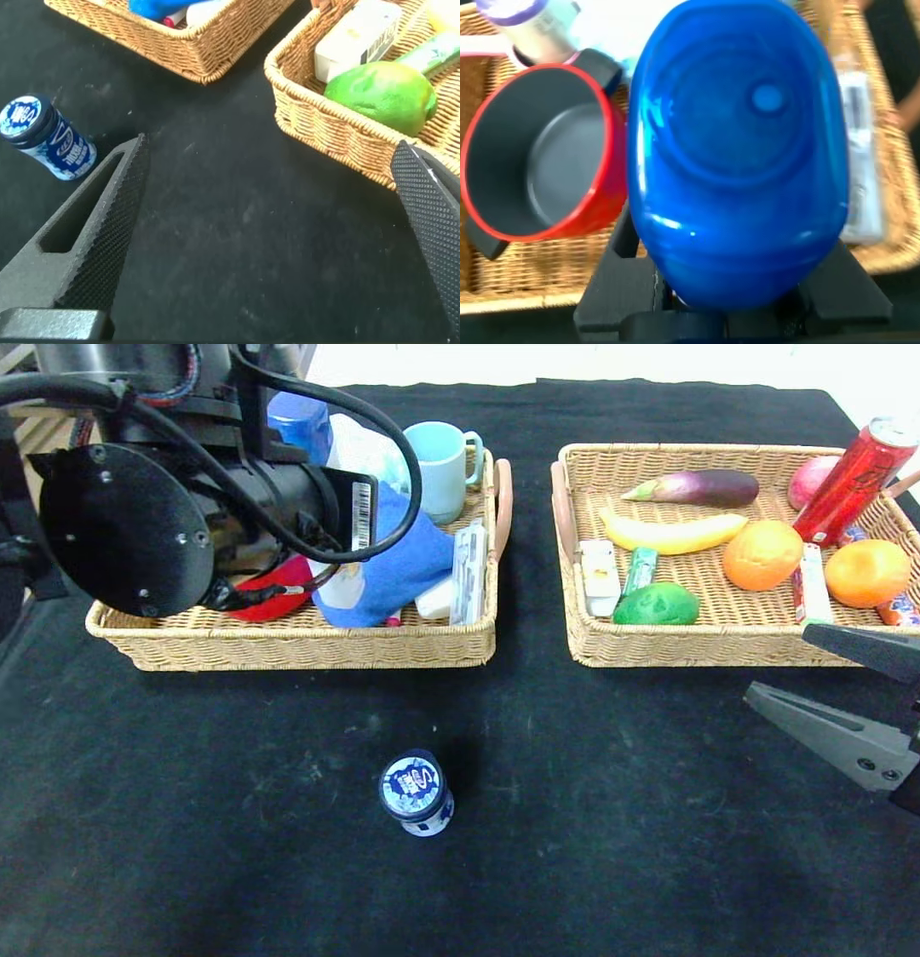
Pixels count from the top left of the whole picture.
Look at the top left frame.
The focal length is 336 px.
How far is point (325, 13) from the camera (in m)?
0.29
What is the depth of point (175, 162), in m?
0.32
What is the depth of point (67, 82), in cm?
42.1
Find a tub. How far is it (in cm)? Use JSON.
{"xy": [47, 140], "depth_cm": 29.3}
